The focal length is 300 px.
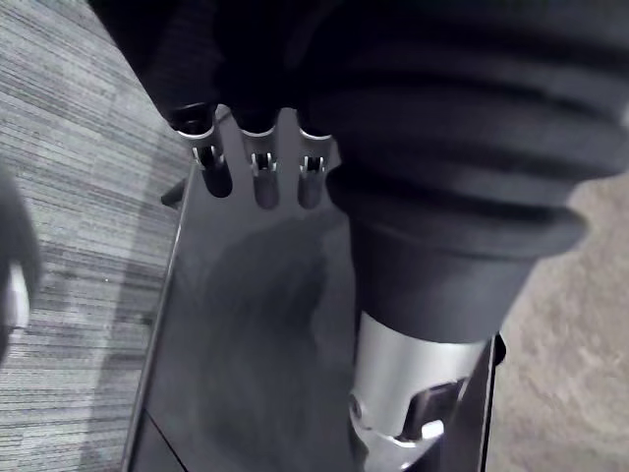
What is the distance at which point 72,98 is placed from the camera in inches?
20.29

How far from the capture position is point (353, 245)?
0.071 meters

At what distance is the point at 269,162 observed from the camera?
0.473 ft

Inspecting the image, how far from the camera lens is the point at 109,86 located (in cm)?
55.2

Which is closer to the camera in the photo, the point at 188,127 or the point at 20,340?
the point at 188,127

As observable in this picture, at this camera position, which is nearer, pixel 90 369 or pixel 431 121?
pixel 431 121

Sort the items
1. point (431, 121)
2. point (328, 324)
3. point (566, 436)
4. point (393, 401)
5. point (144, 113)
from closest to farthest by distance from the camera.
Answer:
point (431, 121), point (393, 401), point (328, 324), point (566, 436), point (144, 113)

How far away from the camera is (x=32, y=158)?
1.582ft

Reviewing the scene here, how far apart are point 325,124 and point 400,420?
76 millimetres

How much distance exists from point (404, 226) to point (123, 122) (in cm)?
68.9

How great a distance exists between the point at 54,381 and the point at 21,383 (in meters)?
0.044

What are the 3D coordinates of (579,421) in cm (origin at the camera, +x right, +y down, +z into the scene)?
(25.2, 17.2, 28.6)

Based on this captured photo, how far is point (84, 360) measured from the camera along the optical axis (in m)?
0.528

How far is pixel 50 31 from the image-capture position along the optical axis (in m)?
0.492

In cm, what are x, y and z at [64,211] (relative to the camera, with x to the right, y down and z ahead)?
(-44.7, -5.9, 51.1)

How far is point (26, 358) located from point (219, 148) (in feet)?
1.994

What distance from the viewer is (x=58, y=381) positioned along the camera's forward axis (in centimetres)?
50.4

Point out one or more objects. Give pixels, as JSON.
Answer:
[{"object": "dark cabinet", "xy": [247, 344]}]
